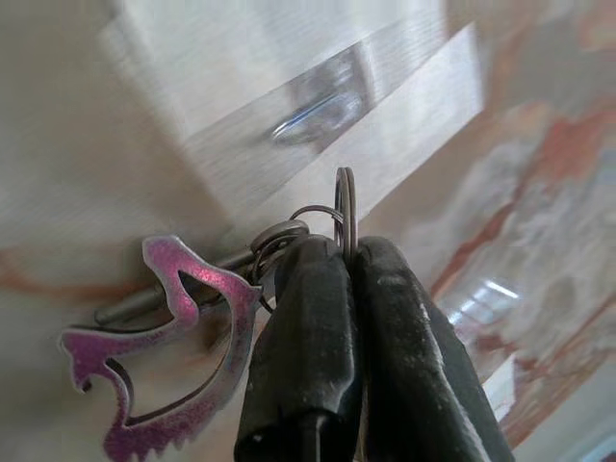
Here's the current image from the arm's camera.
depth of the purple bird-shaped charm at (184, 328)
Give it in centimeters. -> 10.5 centimeters
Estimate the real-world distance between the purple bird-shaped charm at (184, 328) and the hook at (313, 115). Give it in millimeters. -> 71 millimeters
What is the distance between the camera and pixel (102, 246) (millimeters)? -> 98 millimeters
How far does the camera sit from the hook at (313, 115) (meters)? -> 0.114 meters
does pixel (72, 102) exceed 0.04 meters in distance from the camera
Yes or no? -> yes
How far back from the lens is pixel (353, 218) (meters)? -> 0.104 meters
